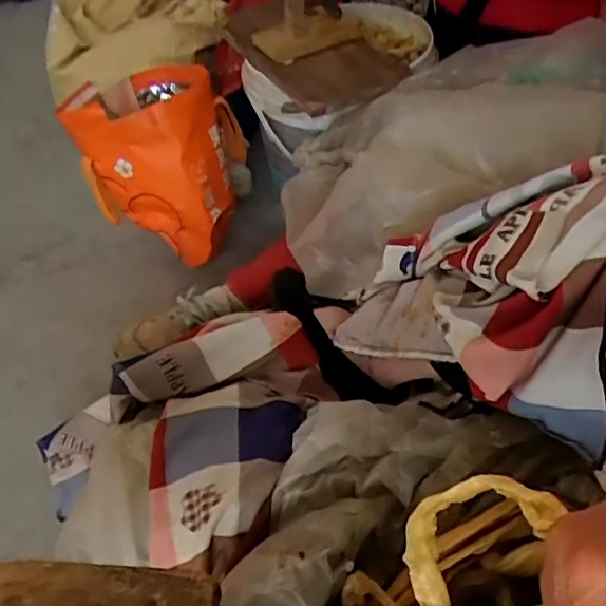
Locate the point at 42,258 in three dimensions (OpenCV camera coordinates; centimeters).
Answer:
(-51.3, -8.8, 120.4)

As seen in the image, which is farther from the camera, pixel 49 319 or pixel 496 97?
pixel 49 319

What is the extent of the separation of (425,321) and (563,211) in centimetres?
21.5

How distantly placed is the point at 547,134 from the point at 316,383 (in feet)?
1.31

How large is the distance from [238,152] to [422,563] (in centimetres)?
89.0

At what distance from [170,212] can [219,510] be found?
0.58 m

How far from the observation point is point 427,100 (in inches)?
29.53

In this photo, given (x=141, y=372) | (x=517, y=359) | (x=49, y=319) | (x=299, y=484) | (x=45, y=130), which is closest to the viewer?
(x=517, y=359)

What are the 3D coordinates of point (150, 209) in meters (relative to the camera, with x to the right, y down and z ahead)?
(-0.253, -0.155, 1.015)

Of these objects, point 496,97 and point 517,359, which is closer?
point 517,359

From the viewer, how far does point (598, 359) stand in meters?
0.45

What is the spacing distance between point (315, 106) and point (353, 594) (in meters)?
0.61

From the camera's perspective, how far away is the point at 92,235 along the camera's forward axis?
115.4 cm

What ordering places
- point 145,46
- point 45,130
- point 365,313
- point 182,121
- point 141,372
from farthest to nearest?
point 45,130
point 145,46
point 182,121
point 365,313
point 141,372

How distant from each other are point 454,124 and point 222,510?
1.660 ft

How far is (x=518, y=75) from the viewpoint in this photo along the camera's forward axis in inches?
30.23

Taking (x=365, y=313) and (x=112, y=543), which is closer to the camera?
(x=112, y=543)

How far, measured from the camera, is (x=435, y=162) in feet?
2.16

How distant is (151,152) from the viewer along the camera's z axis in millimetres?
954

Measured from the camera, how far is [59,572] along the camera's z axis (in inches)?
12.02

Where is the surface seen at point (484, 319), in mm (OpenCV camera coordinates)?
(145, 13, 490)

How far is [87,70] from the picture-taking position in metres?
1.25

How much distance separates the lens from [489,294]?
487 mm
